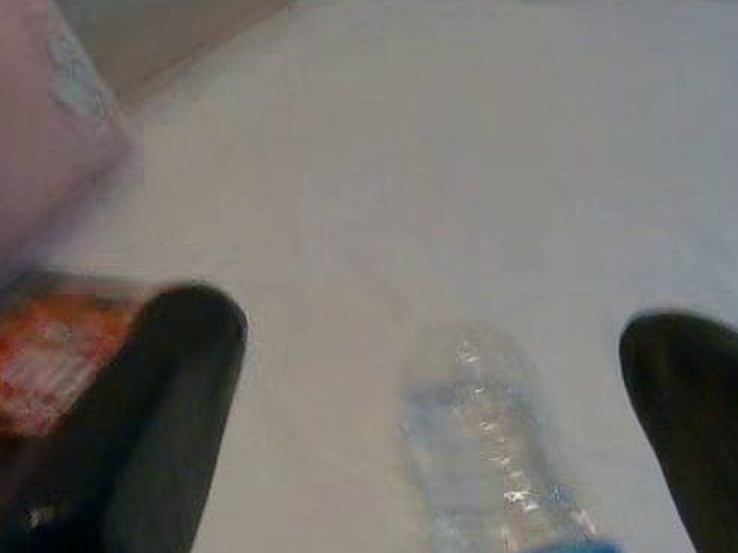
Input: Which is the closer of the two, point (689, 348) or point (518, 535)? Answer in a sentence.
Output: The nearer one is point (689, 348).
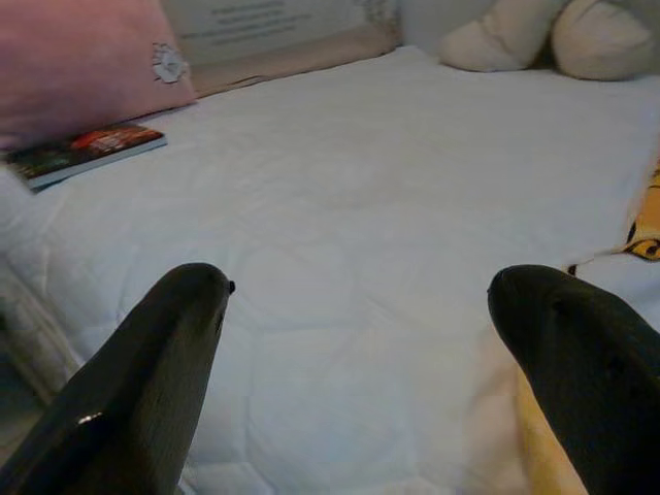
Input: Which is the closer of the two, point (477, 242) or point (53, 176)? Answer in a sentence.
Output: The nearer one is point (477, 242).
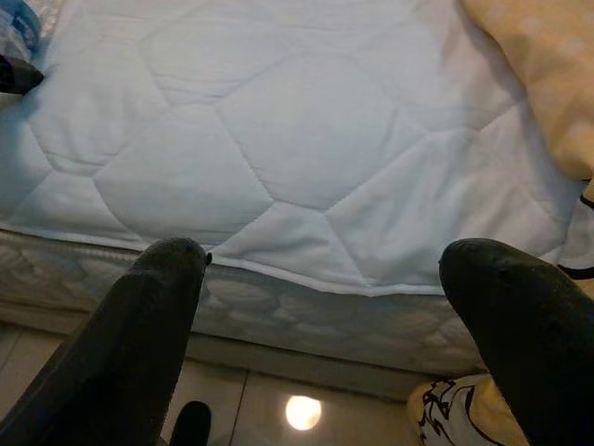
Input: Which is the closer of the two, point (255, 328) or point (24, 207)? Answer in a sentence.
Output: The nearer one is point (24, 207).
